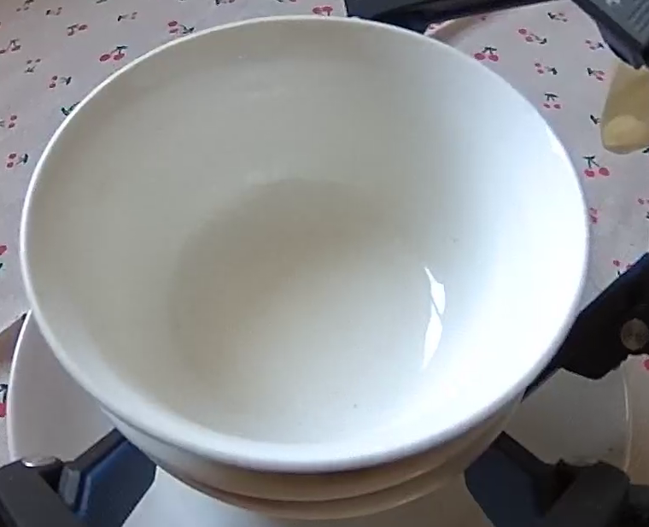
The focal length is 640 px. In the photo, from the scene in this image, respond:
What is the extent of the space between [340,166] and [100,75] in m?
0.22

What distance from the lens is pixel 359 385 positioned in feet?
0.46

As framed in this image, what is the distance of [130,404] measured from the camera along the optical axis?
0.295 feet

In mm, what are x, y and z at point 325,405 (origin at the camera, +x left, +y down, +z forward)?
(0, 31, 137)

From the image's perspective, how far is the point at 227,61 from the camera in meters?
0.14

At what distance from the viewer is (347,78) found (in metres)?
0.15

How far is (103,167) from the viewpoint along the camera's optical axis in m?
0.13

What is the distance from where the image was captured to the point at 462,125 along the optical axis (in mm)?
144

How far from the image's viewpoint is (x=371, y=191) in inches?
6.28

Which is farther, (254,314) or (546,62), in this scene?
(546,62)

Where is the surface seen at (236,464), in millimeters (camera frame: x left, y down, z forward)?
(12, 28, 85)

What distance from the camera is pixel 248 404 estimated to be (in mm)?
137

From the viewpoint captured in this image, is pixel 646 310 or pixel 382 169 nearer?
pixel 646 310

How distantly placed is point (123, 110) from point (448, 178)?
77mm

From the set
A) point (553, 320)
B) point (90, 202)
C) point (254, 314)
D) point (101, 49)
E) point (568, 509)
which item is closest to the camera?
point (568, 509)

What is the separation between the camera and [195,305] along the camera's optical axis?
0.14m

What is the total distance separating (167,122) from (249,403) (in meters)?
0.07

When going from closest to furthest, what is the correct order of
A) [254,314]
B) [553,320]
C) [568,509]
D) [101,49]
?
[568,509] → [553,320] → [254,314] → [101,49]

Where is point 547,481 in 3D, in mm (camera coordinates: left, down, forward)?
(-39, 38, 102)

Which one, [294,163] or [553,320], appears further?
[294,163]

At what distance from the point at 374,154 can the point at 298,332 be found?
0.157 feet

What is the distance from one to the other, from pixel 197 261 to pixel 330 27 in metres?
0.06

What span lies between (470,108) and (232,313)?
0.07 metres
